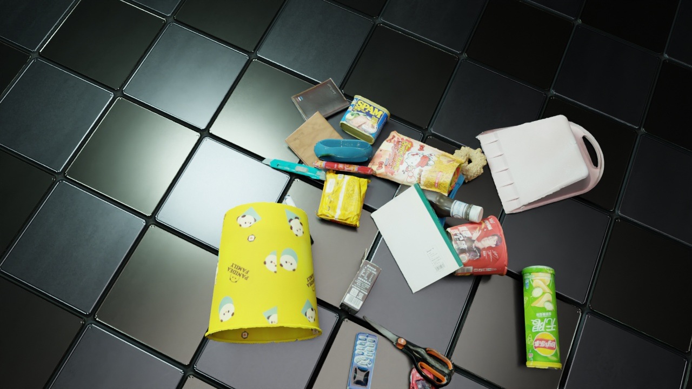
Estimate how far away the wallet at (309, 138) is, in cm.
122.3
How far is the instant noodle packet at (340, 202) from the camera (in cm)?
117.8
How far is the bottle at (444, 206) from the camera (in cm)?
113.0
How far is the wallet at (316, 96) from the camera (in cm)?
126.7
